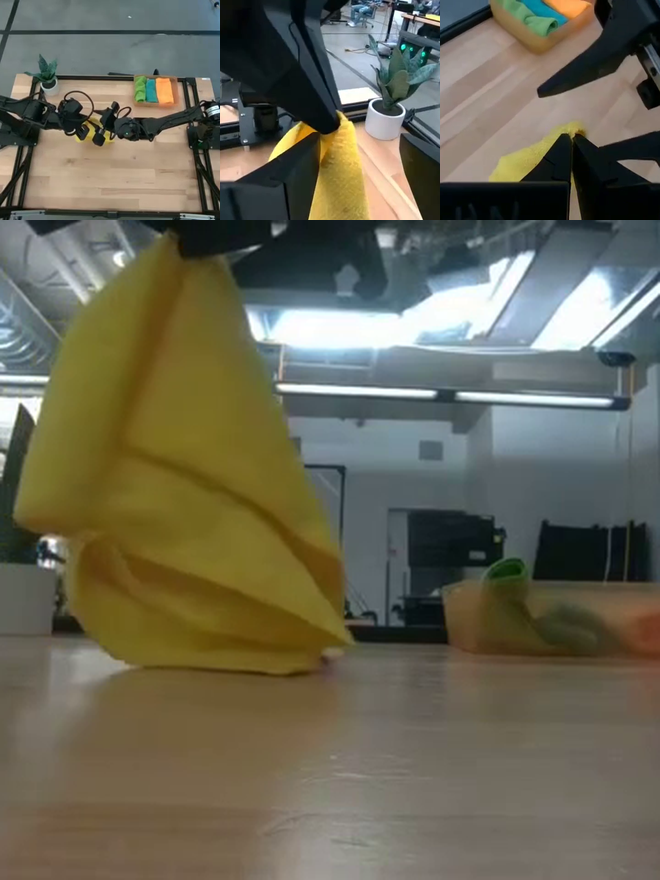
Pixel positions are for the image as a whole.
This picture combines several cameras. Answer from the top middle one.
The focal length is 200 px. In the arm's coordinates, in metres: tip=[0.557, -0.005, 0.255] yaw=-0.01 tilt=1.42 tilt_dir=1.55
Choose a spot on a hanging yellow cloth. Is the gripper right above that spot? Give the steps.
Hanging yellow cloth: at (337, 165)
Spot straight below the gripper: (357, 143)
Gap right in the picture ≈ -0.011 m
Gap up in the picture ≈ -0.013 m
Picture right, in the arm's axes = (cos(yaw), sin(yaw)) = (cos(-0.01), sin(-0.01)) = (1.000, -0.010)
Picture up, in the arm's axes = (-sin(yaw), cos(yaw)) = (0.010, 1.000)
Move = gap right × picture right + gap up × picture up = -0.011 × (1.000, -0.010) + (-0.013) × (0.010, 1.000) = (-0.011, -0.013) m
New position = tip + move = (0.557, -0.005) + (-0.011, -0.013) = (0.546, -0.018) m
Length of the move = √((-0.011)² + (-0.013)²) = 0.017 m
Lined up (within 0.02 m)? 0.017 < 0.02, so yes
